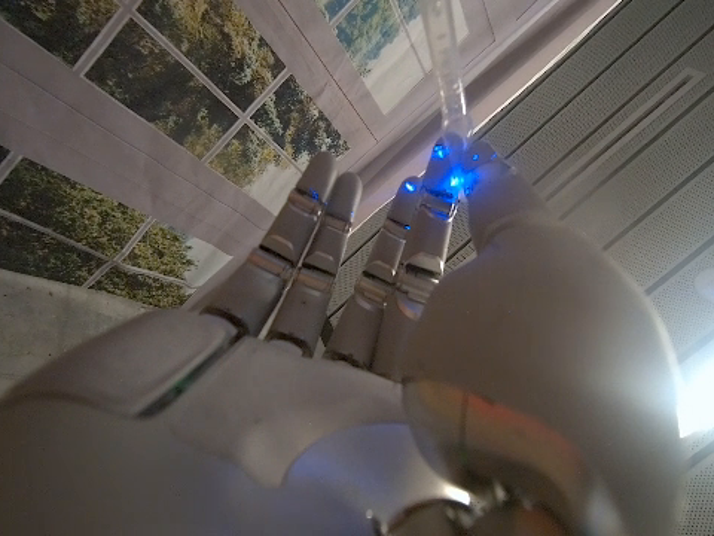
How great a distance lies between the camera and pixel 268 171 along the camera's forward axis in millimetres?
742

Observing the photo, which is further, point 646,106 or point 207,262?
point 646,106

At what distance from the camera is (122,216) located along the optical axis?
2.268 ft

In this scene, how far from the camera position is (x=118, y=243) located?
0.723 metres

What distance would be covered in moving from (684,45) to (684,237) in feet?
2.700

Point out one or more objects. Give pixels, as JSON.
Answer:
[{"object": "pipette", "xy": [446, 91]}]

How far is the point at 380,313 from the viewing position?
0.126 m

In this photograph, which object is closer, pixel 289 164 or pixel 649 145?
pixel 289 164

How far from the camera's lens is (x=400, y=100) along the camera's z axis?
738mm

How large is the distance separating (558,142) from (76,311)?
5.697 ft

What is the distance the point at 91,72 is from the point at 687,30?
202.7cm

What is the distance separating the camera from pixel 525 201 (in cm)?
9.3

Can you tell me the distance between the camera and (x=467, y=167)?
0.407ft

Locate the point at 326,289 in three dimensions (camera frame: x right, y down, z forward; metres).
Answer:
(-0.011, 0.008, 0.131)

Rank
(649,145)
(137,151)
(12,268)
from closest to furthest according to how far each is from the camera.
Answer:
(137,151)
(12,268)
(649,145)

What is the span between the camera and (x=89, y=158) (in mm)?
608

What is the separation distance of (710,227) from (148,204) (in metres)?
1.610

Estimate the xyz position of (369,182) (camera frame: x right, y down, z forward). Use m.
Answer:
(0.036, -0.198, 0.846)
